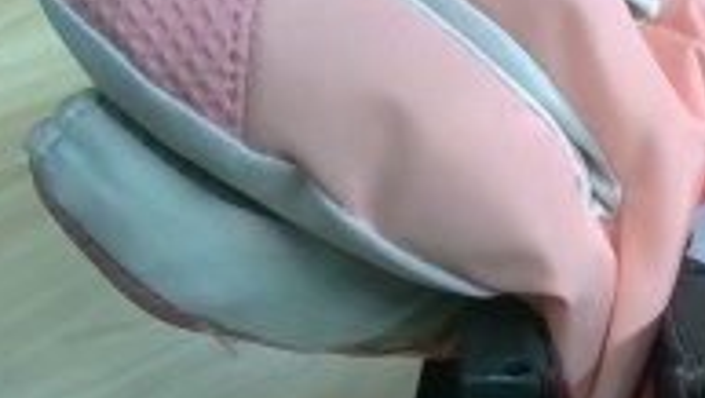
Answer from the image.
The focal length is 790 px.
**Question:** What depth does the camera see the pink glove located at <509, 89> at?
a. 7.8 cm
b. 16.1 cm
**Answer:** a.

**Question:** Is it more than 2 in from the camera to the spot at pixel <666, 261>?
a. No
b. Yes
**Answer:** b.

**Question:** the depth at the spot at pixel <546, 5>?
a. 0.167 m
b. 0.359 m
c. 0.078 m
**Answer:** c.

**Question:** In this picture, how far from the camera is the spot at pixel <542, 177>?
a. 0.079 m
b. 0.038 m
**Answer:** a.

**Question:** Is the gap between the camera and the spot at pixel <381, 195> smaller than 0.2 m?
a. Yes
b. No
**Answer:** a.

